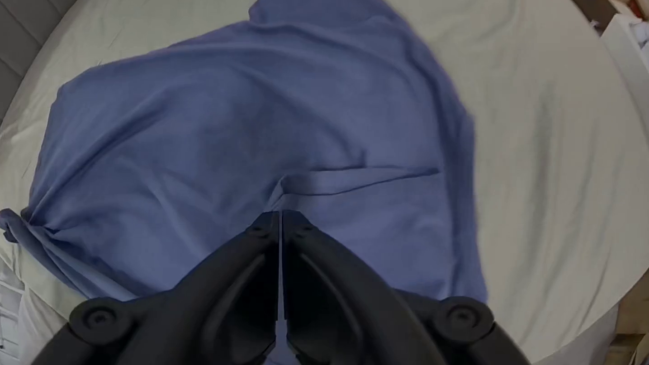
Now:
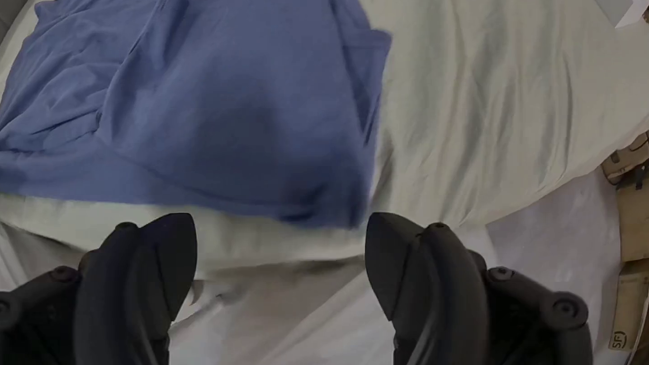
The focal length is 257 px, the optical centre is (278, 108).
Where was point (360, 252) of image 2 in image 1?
out of view
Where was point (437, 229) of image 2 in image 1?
on the gripper
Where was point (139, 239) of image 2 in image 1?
on the gripper
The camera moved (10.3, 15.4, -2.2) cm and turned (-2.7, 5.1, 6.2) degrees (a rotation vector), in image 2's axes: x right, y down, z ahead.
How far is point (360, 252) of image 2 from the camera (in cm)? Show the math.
In image 1: out of view, so can't triangulate
Depth by eye ≈ 13.7 cm
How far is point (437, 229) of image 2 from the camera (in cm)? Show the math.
In image 1: it moves with the camera, so can't triangulate
Depth by eye ≈ 7.0 cm
